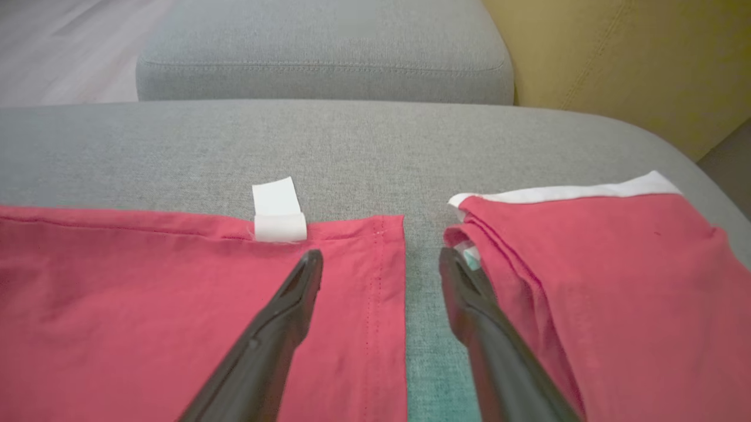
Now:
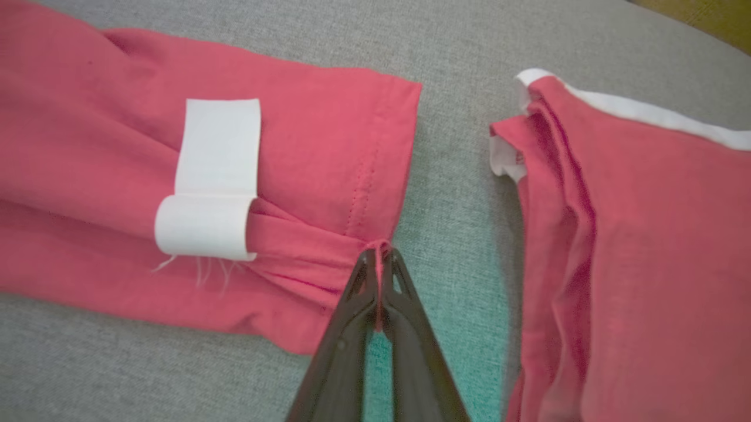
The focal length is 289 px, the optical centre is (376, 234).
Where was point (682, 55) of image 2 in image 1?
[566, 134]
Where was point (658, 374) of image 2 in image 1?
[640, 393]
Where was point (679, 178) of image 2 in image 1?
[593, 234]
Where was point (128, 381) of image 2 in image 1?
out of view
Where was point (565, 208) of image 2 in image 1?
[521, 281]
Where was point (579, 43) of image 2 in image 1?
[489, 148]
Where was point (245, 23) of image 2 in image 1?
[235, 190]
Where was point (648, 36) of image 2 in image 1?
[535, 128]
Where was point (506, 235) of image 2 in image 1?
hidden
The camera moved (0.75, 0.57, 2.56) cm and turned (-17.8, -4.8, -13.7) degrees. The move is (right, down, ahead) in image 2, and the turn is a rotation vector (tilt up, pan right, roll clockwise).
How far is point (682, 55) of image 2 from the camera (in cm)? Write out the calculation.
Match in image 1: (566, 134)
Lens distortion: too large to triangulate
Depth ≈ 18.6 cm
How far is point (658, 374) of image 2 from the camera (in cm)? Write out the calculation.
Match in image 1: (640, 393)
Lens distortion: too large to triangulate
Depth ≈ 7.8 cm
